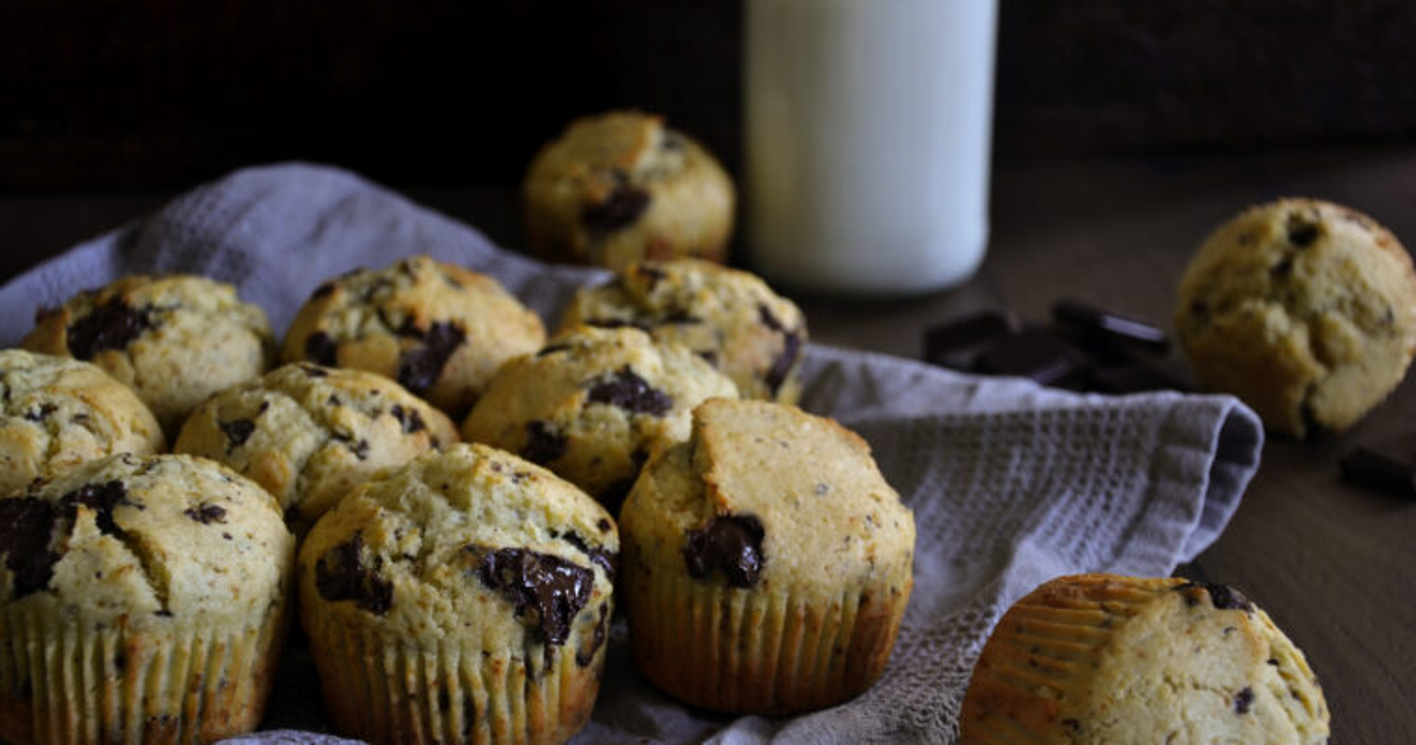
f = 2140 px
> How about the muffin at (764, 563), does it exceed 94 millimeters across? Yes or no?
no
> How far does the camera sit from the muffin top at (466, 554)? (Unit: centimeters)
46.1 centimeters
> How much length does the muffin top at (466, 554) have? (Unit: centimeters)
6.8 centimeters
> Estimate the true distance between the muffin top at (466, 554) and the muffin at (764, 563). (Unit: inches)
2.6 inches
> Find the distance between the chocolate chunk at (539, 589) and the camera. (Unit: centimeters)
46.1 centimeters
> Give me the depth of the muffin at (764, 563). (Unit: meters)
0.476 meters
